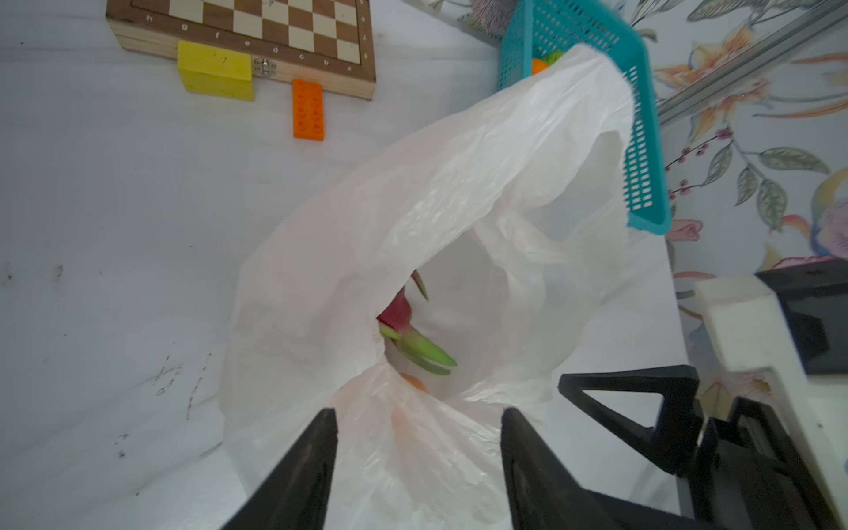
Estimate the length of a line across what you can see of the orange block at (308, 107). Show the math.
Real size ≈ 6.5 cm
Endpoints: (308, 82), (309, 139)
Size in the image = sqrt((309 - 308)^2 + (139 - 82)^2) = 57 px
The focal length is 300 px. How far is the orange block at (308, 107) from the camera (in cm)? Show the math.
Depth = focal length * real size / size in the image = 300 * 6.5 / 57 = 34.2 cm
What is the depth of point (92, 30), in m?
0.27
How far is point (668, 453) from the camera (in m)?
0.19
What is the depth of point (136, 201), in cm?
25.9
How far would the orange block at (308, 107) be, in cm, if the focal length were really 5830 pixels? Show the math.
Depth = focal length * real size / size in the image = 5830 * 6.5 / 57 = 664.8 cm
